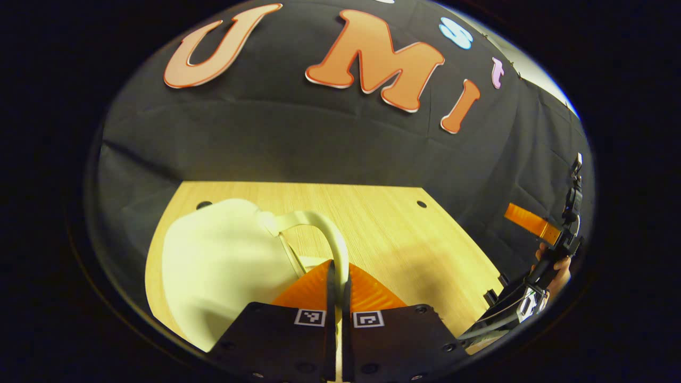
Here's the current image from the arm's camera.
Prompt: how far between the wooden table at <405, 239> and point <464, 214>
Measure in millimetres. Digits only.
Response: 592

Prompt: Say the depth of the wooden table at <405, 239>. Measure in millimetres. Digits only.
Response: 499

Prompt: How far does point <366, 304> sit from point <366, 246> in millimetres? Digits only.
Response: 389

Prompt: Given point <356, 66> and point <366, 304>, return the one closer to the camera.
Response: point <366, 304>

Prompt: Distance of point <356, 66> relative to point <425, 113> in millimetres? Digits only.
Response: 312

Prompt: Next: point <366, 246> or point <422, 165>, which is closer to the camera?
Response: point <366, 246>

